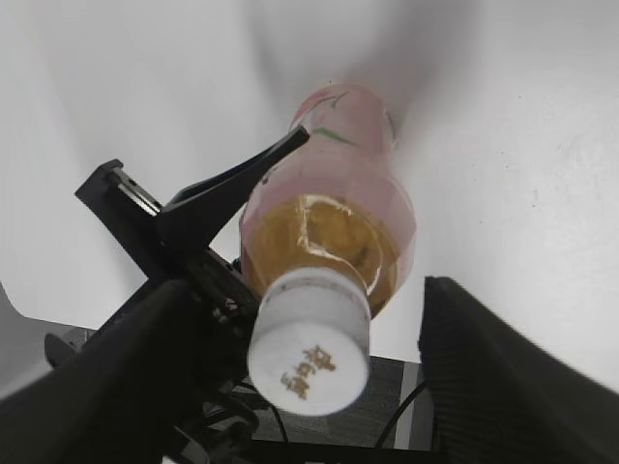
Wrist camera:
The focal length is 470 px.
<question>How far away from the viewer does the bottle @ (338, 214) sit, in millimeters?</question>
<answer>147 millimeters</answer>
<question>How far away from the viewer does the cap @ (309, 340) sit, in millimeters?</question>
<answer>117 millimeters</answer>
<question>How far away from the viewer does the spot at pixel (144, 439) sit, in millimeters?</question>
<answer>90 millimeters</answer>
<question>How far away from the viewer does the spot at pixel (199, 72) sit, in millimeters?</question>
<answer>382 millimeters</answer>
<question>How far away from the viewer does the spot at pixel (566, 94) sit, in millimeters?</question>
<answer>260 millimeters</answer>
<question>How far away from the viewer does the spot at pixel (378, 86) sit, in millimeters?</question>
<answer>317 millimeters</answer>
